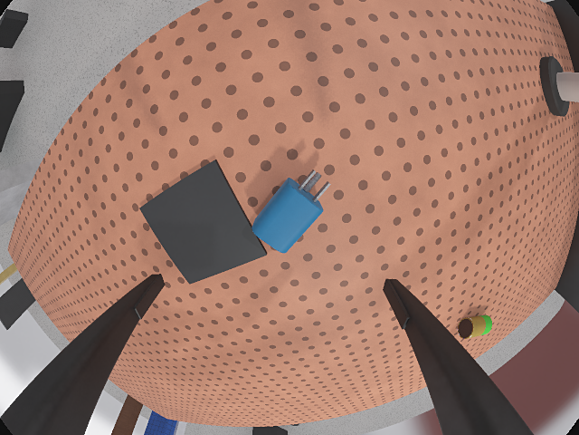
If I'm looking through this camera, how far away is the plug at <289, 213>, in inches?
Its depth is about 5.5 in.
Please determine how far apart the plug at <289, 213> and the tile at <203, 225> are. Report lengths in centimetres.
About 7.8 cm.
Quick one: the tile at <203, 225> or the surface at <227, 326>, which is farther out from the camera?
It would be the surface at <227, 326>.
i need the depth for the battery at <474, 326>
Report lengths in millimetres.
I'd say 206 mm.
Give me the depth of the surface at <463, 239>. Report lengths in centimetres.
Roughly 18.3 cm from the viewpoint.
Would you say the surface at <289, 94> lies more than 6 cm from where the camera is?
Yes.
